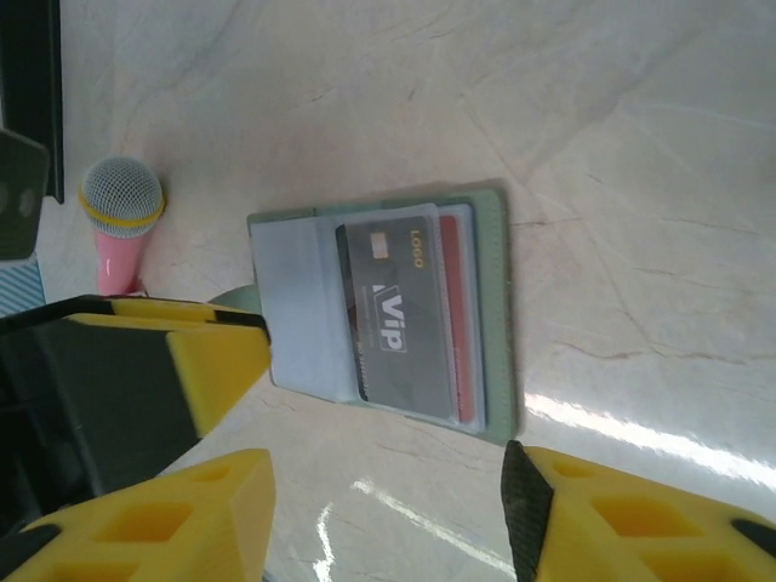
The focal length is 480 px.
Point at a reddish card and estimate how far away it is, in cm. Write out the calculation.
Pixel: (449, 223)
Endpoints: (449, 216), (468, 420)
Apparent size = √((468 − 449)² + (420 − 216)²) = 205 px
Physical size ≈ 8.3 cm
Distance from the camera = focal length × physical size ÷ apparent size = 480 × 8.3 ÷ 205 = 19.4 cm
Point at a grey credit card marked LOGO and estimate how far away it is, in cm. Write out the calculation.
Pixel: (386, 297)
Endpoints: (386, 287), (394, 351)
Apparent size = √((394 − 386)² + (351 − 287)²) = 64 px
Physical size ≈ 2.9 cm
Distance from the camera = focal length × physical size ÷ apparent size = 480 × 2.9 ÷ 64 = 21.8 cm
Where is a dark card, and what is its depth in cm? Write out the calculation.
Pixel: (389, 261)
Endpoints: (385, 221), (410, 409)
Apparent size = √((410 − 385)² + (409 − 221)²) = 190 px
Physical size ≈ 8.5 cm
Distance from the camera = focal length × physical size ÷ apparent size = 480 × 8.5 ÷ 190 = 21.5 cm
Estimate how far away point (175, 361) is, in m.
0.14
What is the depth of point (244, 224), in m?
0.29
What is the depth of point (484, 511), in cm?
21.6
